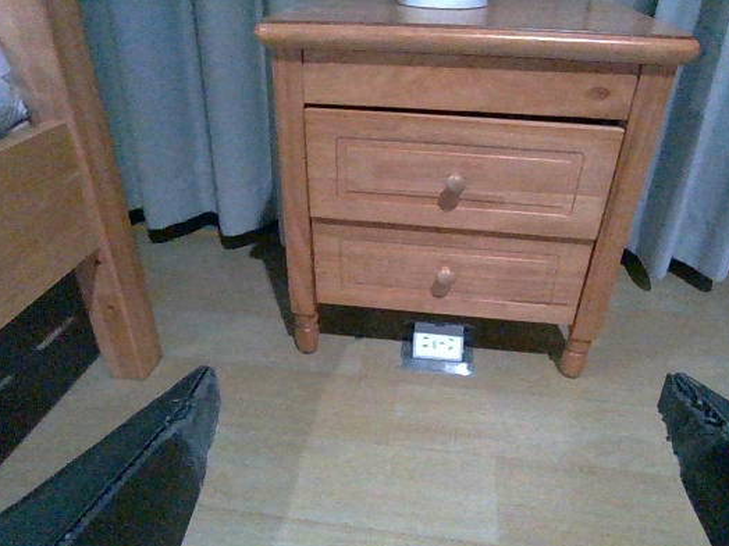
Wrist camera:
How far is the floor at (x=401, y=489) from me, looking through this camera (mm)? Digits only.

680

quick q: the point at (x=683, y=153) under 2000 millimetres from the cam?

yes

